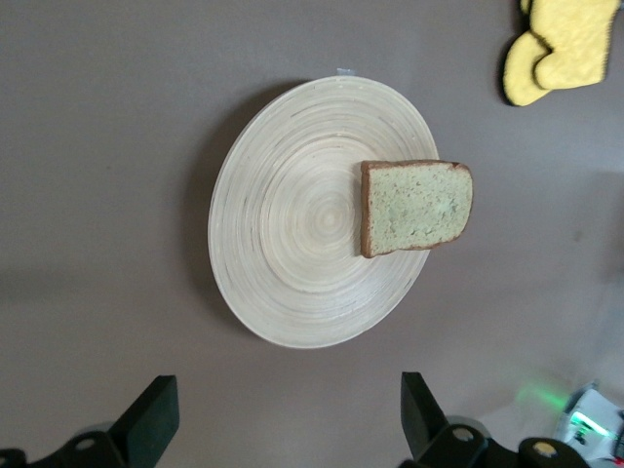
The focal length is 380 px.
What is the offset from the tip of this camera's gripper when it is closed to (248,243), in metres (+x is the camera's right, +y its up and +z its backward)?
(-0.056, 0.057, -0.213)

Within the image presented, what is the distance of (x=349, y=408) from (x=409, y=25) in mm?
521

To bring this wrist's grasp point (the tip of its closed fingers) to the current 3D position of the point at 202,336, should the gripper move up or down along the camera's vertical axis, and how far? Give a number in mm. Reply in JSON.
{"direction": "down", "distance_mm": 44}

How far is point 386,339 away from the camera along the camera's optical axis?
568mm

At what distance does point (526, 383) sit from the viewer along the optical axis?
2.884 ft

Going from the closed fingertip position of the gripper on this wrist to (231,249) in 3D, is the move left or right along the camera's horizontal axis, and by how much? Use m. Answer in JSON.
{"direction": "left", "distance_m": 0.069}

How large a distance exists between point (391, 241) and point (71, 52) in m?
0.359

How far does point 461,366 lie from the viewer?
702 mm

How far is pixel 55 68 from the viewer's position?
0.278 metres

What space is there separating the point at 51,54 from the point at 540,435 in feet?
4.267

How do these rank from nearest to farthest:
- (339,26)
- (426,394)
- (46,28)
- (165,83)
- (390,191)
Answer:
(426,394)
(46,28)
(165,83)
(339,26)
(390,191)

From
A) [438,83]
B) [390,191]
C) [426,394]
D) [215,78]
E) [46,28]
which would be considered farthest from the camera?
[438,83]

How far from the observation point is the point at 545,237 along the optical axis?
28.80 inches

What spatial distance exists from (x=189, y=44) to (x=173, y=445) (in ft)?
1.357

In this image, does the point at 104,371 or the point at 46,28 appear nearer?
the point at 46,28

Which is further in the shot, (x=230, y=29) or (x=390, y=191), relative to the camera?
(x=390, y=191)

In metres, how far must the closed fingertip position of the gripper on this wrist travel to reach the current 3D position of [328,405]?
0.415

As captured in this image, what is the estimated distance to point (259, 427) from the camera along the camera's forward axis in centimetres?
48.1

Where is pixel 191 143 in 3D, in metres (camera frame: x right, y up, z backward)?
(-0.113, 0.087, -0.345)

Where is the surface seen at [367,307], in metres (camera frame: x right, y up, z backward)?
(0.066, -0.088, -0.482)

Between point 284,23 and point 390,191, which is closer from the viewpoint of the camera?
point 284,23

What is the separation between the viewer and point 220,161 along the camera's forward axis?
36.5 cm

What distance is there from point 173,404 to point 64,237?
23.4cm

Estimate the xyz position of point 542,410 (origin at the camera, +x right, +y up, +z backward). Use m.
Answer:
(0.599, -0.454, -0.986)

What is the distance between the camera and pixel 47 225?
0.990ft

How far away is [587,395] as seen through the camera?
110.5cm

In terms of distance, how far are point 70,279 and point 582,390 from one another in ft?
4.417
